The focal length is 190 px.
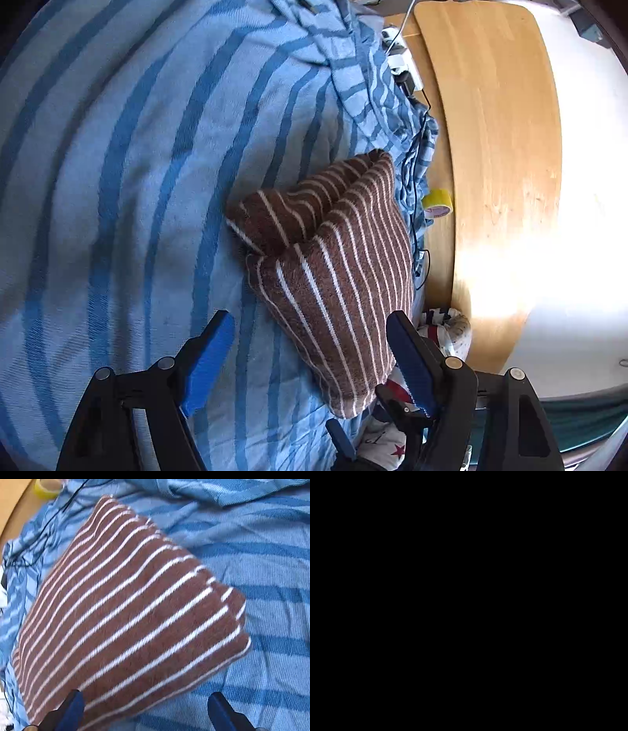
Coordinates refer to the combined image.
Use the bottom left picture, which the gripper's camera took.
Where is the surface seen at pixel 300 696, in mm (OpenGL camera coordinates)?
(105, -57, -93)

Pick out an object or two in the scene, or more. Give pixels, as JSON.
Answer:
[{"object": "garment", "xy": [123, 616]}, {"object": "black cable", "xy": [86, 480]}, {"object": "yellow tape roll", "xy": [49, 483]}]

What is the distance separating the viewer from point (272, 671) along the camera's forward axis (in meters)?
0.111

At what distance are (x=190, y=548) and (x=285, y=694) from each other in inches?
5.80

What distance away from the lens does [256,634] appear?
12.5cm

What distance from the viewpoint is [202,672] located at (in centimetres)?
10.8

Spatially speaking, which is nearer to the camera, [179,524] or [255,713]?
[255,713]

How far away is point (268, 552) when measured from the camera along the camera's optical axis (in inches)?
5.20

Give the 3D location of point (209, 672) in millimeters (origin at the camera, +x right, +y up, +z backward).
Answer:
(35, -41, -109)

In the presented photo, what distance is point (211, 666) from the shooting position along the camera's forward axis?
0.347 feet

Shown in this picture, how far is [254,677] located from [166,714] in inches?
3.25

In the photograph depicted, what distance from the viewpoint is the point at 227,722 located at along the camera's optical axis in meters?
0.072

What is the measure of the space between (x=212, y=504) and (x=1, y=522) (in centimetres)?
55.0

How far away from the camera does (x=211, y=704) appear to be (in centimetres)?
9.5

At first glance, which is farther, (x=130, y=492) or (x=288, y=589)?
(x=130, y=492)

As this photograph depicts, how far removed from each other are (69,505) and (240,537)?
34.2cm

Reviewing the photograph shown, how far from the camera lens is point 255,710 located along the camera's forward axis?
10.7 centimetres
